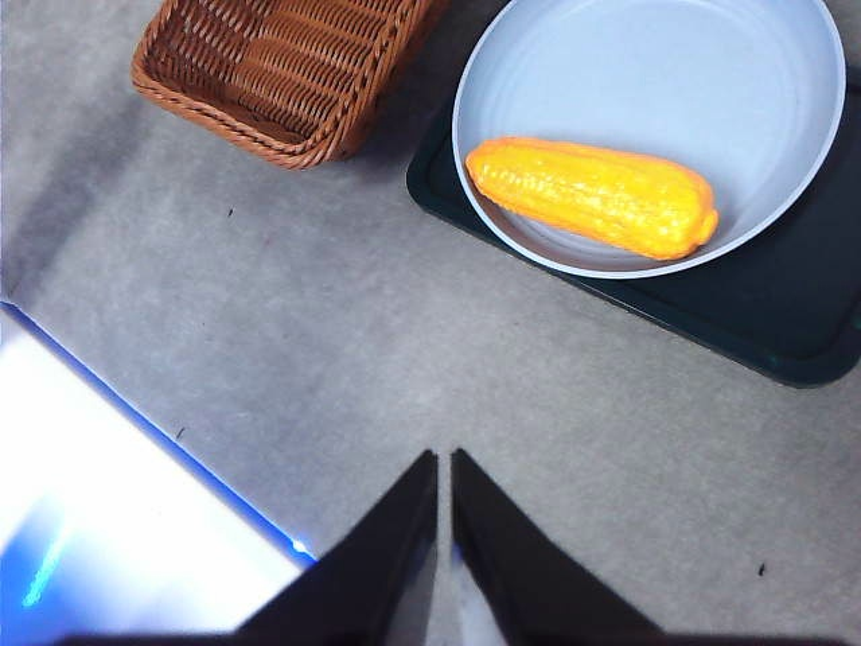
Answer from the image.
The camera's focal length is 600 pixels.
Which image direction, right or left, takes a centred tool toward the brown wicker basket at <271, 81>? Left.
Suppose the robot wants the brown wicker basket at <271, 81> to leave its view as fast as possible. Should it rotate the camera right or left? Right.
